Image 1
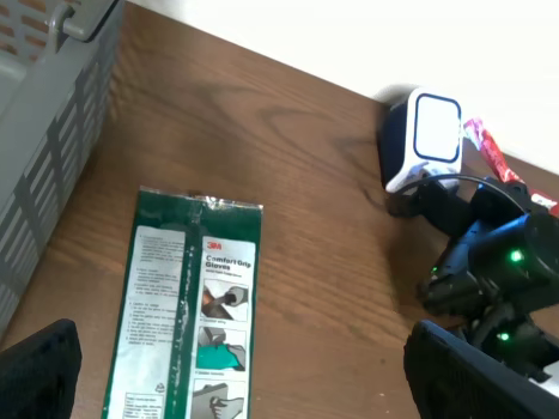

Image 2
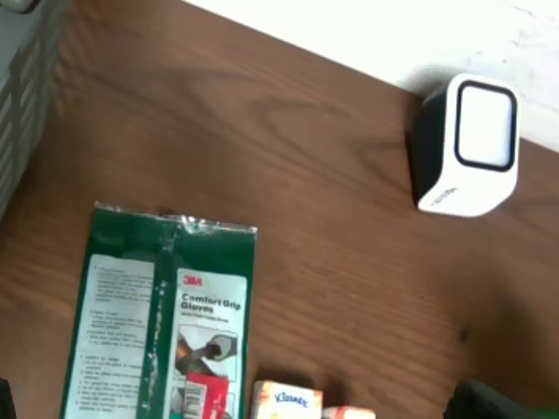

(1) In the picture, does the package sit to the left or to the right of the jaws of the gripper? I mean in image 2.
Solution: left
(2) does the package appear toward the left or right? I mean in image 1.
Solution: left
